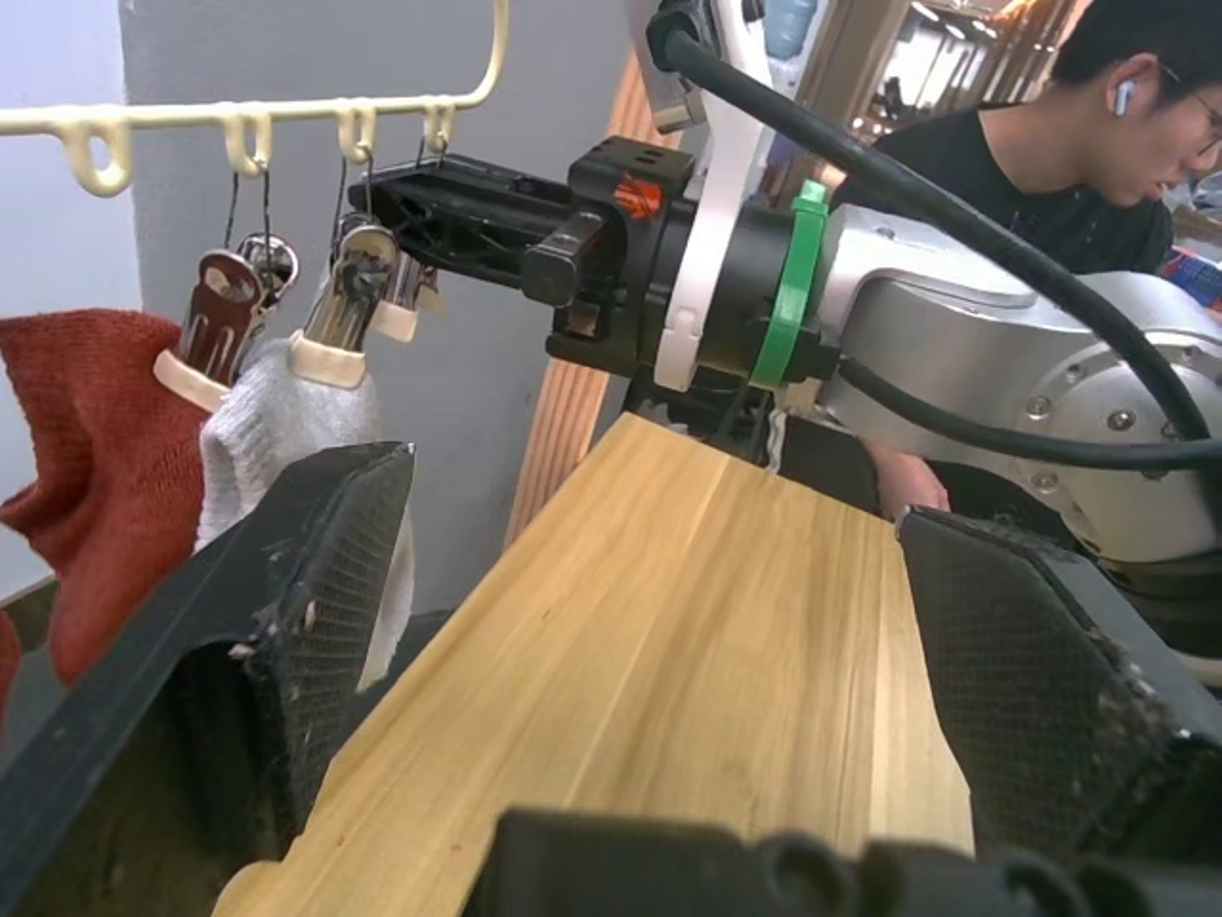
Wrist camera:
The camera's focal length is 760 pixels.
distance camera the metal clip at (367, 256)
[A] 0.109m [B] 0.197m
B
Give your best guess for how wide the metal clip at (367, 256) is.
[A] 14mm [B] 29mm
A
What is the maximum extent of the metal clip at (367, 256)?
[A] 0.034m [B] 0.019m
A
